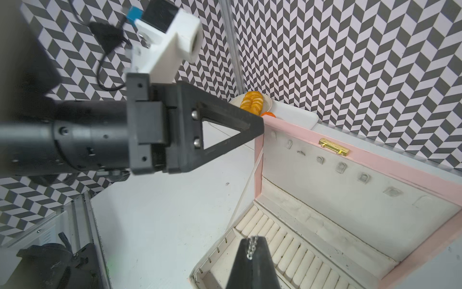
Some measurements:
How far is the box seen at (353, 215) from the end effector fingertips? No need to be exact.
8 in.
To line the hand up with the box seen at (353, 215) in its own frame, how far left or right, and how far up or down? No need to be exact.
Right: 6 in / down: 3 in.
